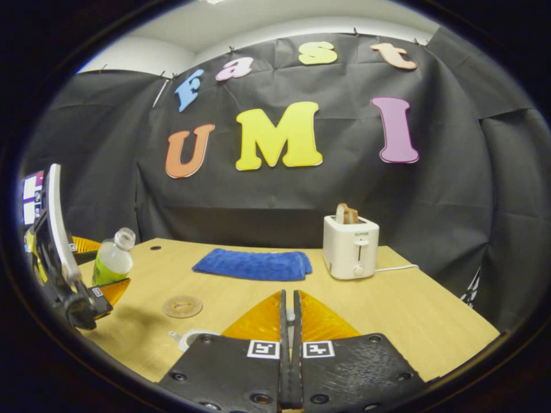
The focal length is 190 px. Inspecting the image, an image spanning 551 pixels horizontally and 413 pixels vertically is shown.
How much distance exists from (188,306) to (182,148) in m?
0.864

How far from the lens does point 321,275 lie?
19.26 inches

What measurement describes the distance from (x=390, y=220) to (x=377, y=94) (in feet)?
1.880

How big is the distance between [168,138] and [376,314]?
1.265 m

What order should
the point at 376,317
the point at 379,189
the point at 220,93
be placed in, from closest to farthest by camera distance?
the point at 376,317, the point at 379,189, the point at 220,93

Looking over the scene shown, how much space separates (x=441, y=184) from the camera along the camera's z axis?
1.553 ft

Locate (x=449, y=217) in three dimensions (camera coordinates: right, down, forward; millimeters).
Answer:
(620, 24, 466)

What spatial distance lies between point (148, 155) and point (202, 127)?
1.279 ft

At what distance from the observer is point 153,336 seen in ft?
0.670

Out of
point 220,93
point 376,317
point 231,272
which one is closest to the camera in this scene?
point 376,317

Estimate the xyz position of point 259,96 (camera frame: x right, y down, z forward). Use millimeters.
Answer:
(-79, -572, 730)

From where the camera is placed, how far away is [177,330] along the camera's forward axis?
0.242m

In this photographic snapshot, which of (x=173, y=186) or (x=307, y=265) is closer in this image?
(x=307, y=265)

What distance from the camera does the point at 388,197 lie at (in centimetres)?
58.4

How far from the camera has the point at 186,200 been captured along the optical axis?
856 mm

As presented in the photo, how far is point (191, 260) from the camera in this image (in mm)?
633

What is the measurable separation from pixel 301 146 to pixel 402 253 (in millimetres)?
600

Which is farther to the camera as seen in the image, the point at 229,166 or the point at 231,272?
the point at 229,166

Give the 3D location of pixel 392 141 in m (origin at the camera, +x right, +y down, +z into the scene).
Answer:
(0.393, -0.264, 0.526)

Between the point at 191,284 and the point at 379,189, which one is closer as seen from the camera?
the point at 191,284

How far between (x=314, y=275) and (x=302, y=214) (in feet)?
0.917

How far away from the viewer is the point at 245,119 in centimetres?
76.0

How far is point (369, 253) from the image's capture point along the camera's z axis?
0.404 metres
